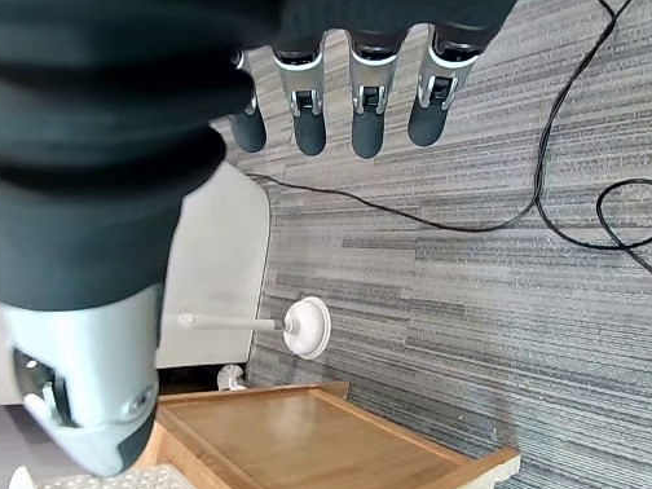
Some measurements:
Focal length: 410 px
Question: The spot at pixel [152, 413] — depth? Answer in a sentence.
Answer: It's roughly 9.9 cm from the lens.

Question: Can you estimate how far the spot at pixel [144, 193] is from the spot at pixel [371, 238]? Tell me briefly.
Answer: Around 78.3 cm.

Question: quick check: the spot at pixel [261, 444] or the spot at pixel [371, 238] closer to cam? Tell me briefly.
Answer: Looks like the spot at pixel [261, 444].

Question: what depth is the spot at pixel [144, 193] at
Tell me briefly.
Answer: 6.1 cm, roughly.

